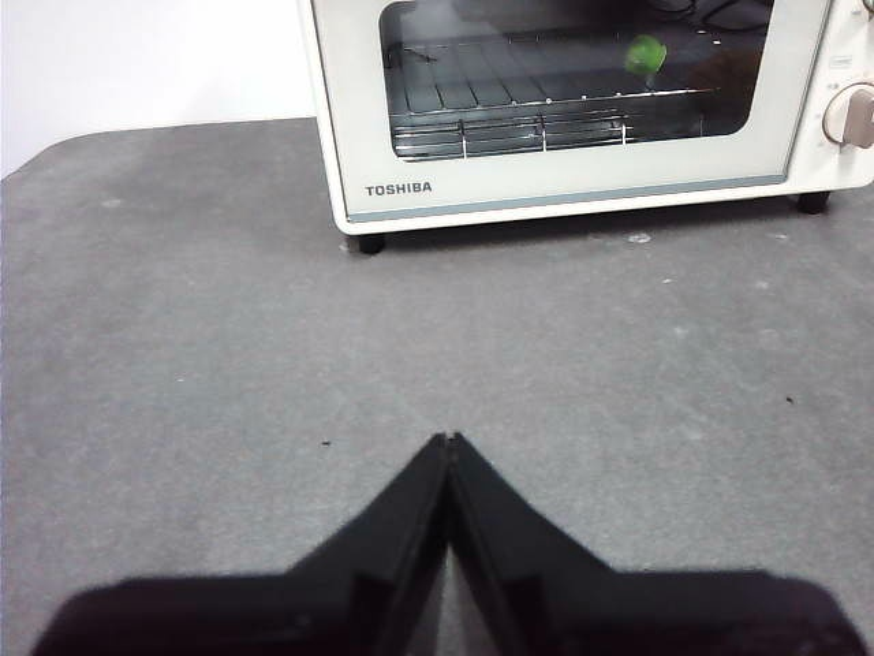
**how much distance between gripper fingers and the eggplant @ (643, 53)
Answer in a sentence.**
The separation between the fingertips and the eggplant @ (643, 53) measures 32.8 centimetres.

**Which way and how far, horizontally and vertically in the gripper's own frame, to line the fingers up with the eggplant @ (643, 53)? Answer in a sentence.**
In the end effector's frame, pointing the fingers straight at the eggplant @ (643, 53) calls for a shift of 11.4 centimetres right and 9.4 centimetres up.

